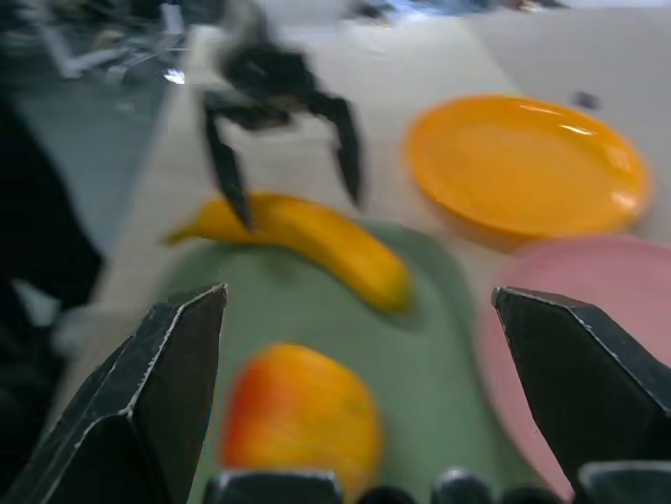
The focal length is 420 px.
depth of pixel (331, 225)
Answer in centimetres. 27.6 centimetres
Which is the far one, pixel (486, 134) or pixel (219, 180)? pixel (486, 134)
For this image, determine the depth of pixel (610, 246). Answer in centimetres. 27.9 centimetres
